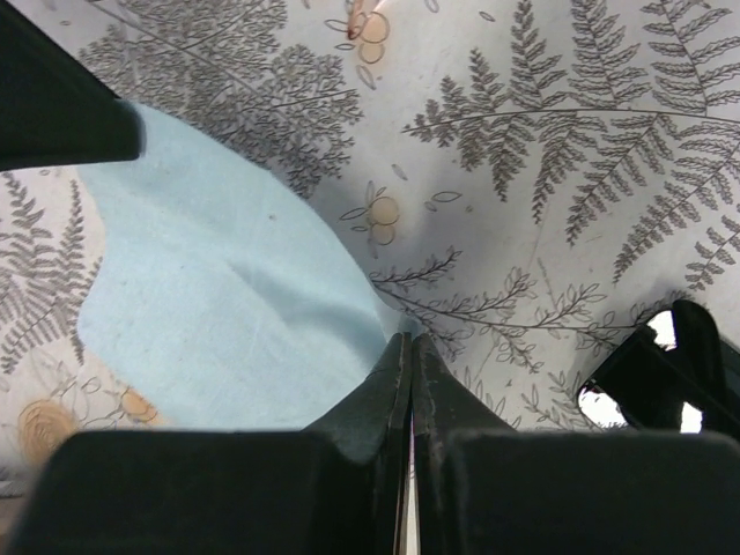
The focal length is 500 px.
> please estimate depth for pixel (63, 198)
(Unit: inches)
8.6in
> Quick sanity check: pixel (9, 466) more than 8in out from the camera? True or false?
true
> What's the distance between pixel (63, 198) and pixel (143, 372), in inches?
3.1in
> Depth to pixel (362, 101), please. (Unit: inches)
6.7in
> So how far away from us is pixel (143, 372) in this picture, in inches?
8.5in
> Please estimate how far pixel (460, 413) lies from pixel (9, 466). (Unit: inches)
10.2in
